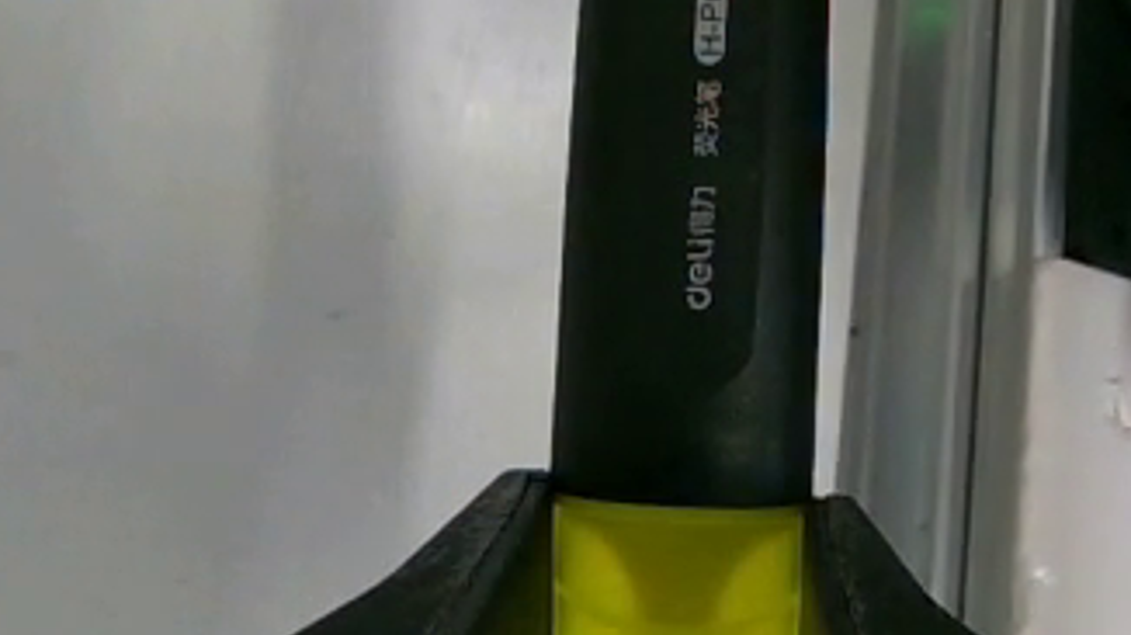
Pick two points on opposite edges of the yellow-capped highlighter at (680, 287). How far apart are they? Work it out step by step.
Physical size ~ 2.6 cm
Edges: (565, 281), (818, 295)
Apparent size = sqrt((818 - 565)**2 + (295 - 281)**2) = 253 px
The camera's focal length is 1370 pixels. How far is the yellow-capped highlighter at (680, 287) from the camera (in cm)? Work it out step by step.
Distance = focal length * physical size / apparent size = 1370 * 2.6 / 253 = 14.1 cm
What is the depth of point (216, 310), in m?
0.27
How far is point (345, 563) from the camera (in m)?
0.28
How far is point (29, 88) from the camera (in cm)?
25.2
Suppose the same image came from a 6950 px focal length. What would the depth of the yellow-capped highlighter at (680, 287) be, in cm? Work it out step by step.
Distance = focal length * physical size / apparent size = 6950 * 2.6 / 253 = 71.4 cm
